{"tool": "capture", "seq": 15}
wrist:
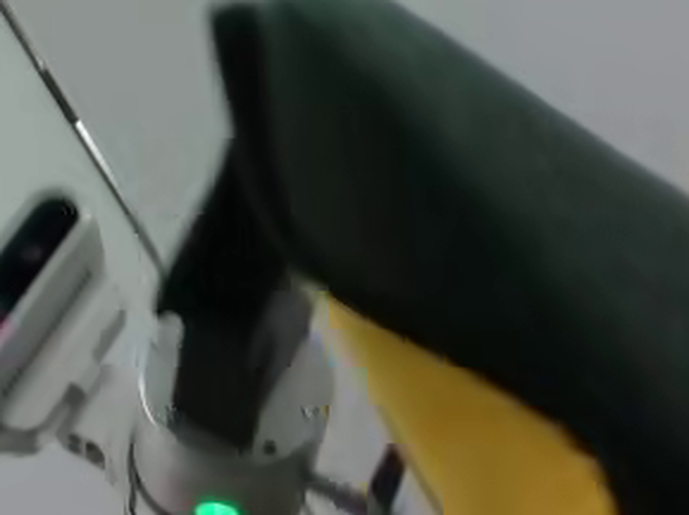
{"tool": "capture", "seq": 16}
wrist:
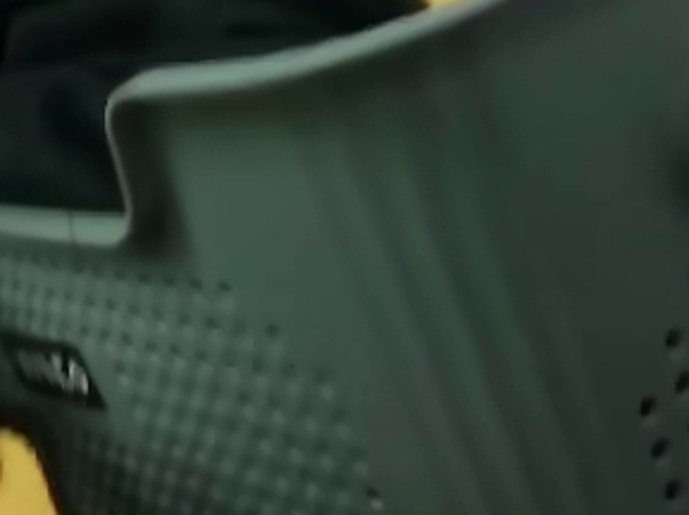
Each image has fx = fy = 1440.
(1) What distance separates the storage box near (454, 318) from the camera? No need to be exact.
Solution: About 26 cm.
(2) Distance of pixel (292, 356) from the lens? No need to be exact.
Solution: About 28 cm.
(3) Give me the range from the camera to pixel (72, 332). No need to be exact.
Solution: About 34 cm.
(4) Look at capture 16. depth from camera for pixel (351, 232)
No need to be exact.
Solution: About 25 cm.
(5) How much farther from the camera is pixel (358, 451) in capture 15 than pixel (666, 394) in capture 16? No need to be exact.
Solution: 47 cm.
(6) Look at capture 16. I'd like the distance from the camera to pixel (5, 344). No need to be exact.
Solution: About 37 cm.
